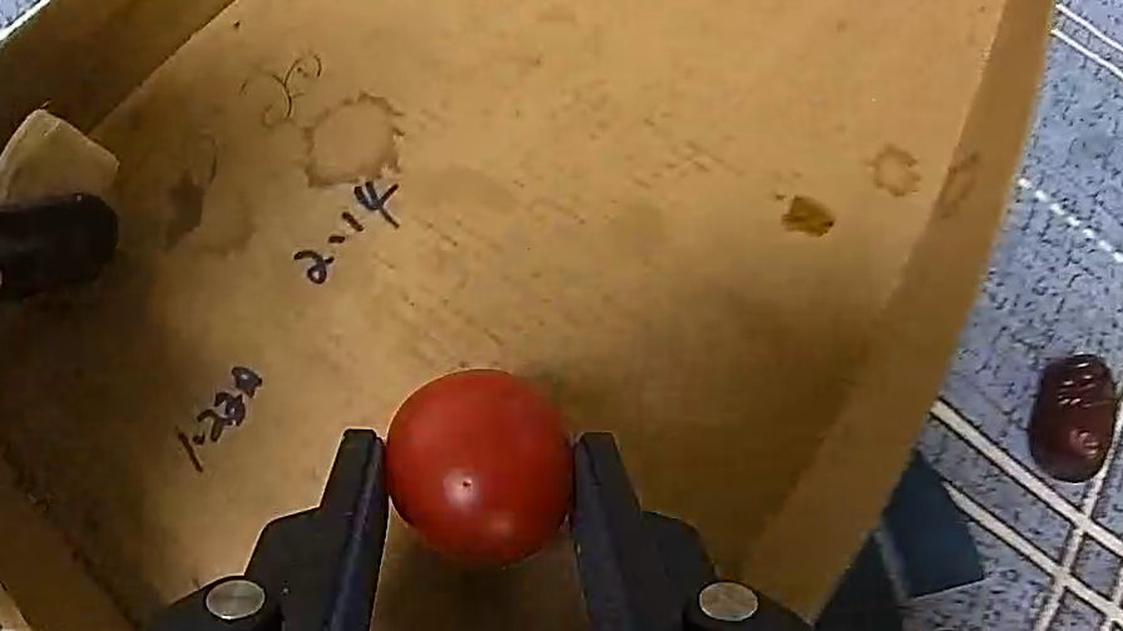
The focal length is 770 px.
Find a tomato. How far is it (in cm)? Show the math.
Location: (478, 482)
Edges: (479, 369), (479, 565)
Size in pixels = 565 - 369 = 196 px
Real size: about 3.0 cm
Distance = focal length * real size / size in pixels = 770 * 3.0 / 196 = 11.8 cm
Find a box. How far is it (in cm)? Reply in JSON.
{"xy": [607, 89], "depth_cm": 17.9}
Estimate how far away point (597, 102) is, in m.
0.177
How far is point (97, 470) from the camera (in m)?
0.146
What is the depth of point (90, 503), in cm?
14.2
